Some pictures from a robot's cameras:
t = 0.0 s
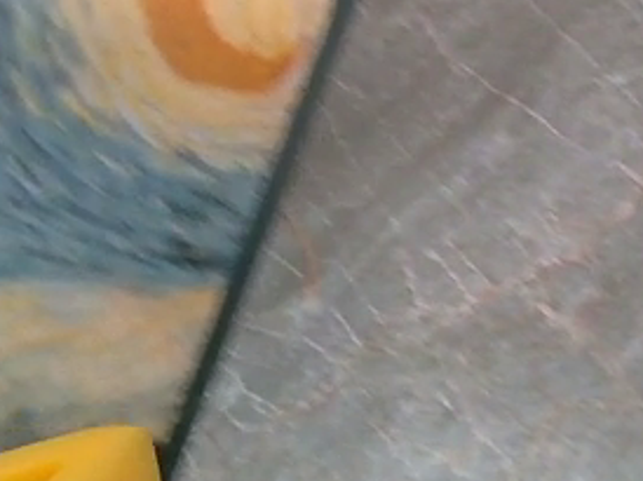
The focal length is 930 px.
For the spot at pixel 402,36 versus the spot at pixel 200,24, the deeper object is the spot at pixel 402,36.
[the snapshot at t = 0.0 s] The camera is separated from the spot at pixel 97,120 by 10.0 centimeters.
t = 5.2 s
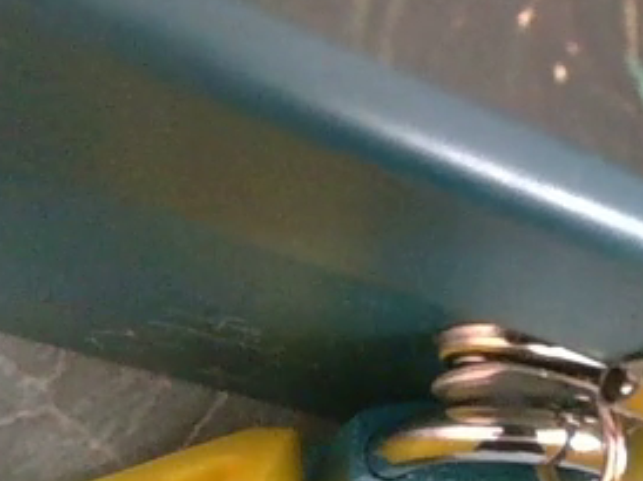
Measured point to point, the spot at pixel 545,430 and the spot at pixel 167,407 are 4.5 centimeters apart.
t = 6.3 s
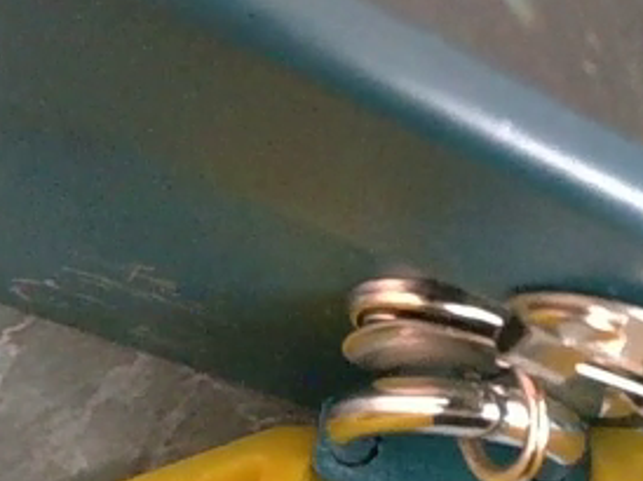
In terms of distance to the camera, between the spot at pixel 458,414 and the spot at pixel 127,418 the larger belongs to the spot at pixel 127,418.
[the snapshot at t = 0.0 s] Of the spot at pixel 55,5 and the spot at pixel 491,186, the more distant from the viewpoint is the spot at pixel 491,186.
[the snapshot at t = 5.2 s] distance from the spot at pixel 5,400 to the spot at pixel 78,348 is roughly 0.9 centimeters
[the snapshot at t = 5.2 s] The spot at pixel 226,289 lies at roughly 7.4 centimeters from the camera.
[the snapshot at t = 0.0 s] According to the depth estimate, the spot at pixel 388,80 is 17.7 centimeters from the camera.
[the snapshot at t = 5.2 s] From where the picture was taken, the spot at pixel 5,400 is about 9.6 centimeters away.
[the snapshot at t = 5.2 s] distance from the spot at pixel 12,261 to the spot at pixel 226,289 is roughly 1.8 centimeters
